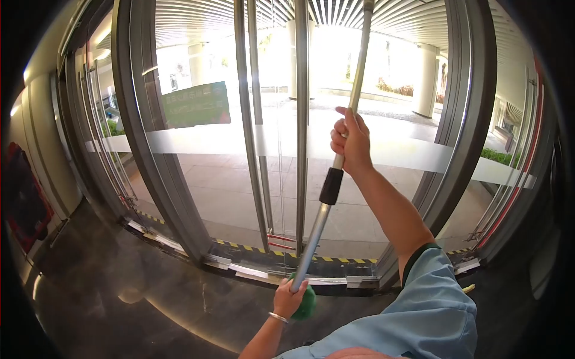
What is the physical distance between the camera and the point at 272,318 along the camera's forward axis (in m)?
0.388

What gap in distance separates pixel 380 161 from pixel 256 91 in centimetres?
60.2

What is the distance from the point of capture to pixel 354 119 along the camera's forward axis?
0.318 metres

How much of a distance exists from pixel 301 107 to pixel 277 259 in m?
1.479

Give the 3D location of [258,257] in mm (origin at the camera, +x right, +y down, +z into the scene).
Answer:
(-256, 726, 1660)

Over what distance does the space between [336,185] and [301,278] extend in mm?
253

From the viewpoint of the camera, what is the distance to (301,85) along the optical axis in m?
0.542

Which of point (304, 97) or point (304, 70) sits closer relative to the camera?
point (304, 70)

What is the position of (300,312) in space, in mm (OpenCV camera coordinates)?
(49, 399, 459)

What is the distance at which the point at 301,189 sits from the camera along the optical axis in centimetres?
78.7

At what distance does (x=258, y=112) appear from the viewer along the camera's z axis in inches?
29.19

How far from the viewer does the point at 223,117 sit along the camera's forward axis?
2.331ft

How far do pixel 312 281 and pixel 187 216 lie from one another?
1.195 meters

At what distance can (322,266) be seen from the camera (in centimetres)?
154.9

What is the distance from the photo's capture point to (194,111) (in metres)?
0.715

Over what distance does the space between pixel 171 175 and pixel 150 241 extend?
1.411 metres

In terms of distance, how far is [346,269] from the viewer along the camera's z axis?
152.2 cm

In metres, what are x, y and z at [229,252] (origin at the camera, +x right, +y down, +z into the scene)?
(-0.559, 0.716, 1.715)

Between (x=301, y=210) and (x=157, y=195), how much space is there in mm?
965
